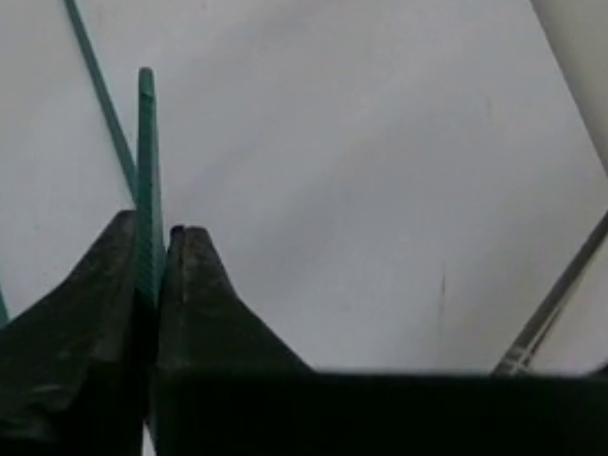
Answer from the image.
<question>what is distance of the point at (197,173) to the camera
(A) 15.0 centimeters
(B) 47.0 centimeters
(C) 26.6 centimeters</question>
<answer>(B)</answer>
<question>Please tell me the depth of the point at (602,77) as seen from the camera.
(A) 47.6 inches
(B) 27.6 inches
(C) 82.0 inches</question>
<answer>(B)</answer>
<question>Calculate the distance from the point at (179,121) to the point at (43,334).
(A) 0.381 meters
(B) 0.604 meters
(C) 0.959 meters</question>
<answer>(A)</answer>
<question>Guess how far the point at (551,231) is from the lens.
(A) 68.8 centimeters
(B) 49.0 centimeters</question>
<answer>(A)</answer>
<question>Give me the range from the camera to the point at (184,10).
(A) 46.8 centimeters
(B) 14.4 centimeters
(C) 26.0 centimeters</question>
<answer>(A)</answer>
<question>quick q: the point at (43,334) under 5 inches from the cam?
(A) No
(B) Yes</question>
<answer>(B)</answer>
